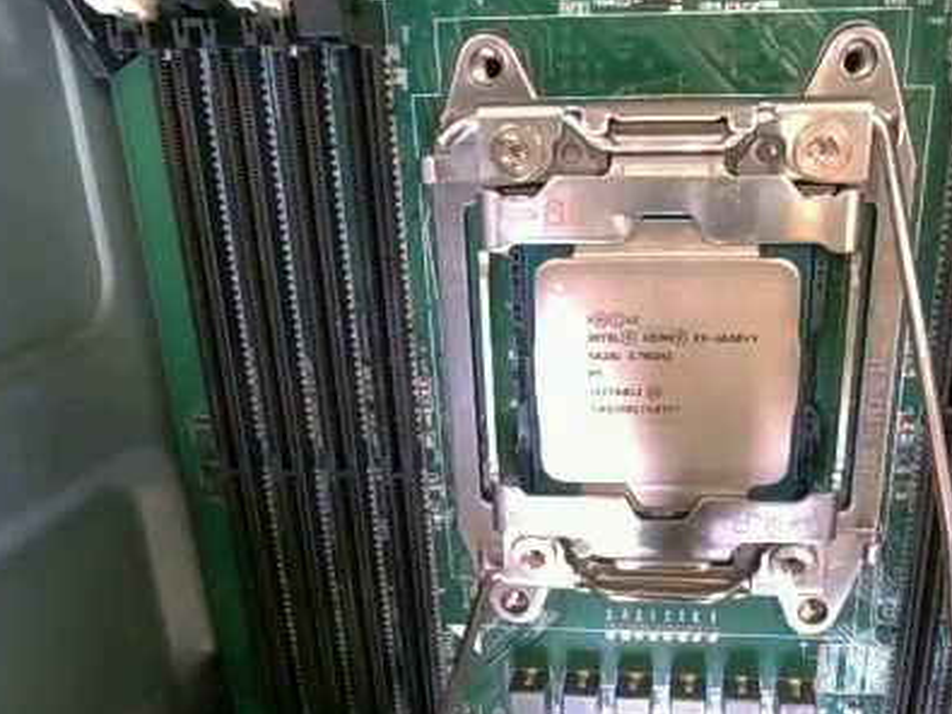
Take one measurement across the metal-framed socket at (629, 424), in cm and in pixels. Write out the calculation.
True size ≈ 8.4 cm
Endpoints: (446, 430), (940, 414)
Apparent size = √((940 − 446)² + (430 − 414)²) = 494 px
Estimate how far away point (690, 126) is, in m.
0.144
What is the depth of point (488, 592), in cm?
17.6
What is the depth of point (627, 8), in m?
0.143
